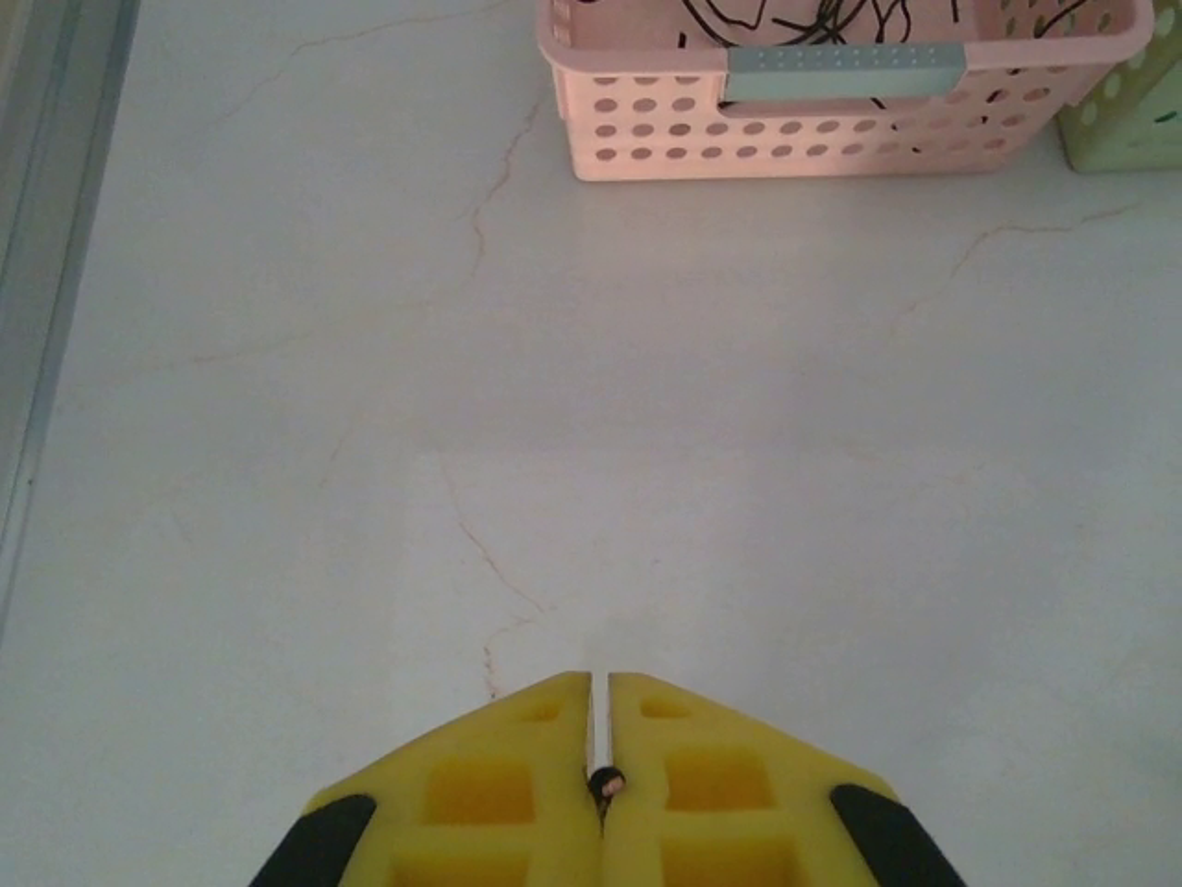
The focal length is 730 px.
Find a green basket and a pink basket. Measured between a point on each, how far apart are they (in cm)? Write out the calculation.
Green basket: pixel (1127, 128), depth ≈ 28.6 cm
Pink basket: pixel (658, 102), depth ≈ 26.7 cm
Offset in the image plane ≈ 18.8 cm
Depth offset = 28.6 − 26.7 = 1.9 cm
Distance = √(offset in the image plane² + depth offset²) = √(18.8² + 1.9²) = 18.9 cm
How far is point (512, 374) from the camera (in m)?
0.304
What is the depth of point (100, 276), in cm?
32.4
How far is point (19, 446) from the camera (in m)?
0.307
